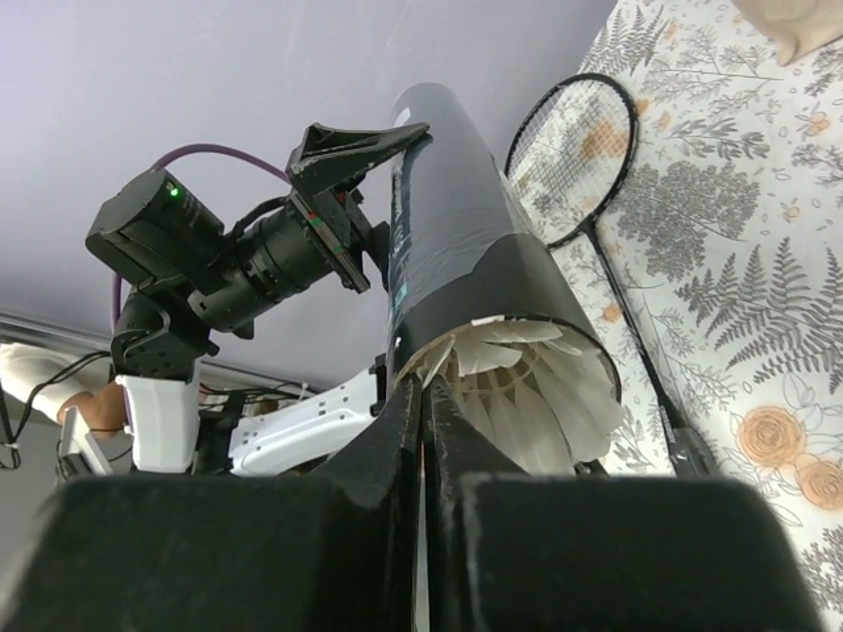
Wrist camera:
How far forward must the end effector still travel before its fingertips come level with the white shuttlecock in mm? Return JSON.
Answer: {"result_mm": 6}
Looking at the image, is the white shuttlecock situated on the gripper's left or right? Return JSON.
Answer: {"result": "right"}
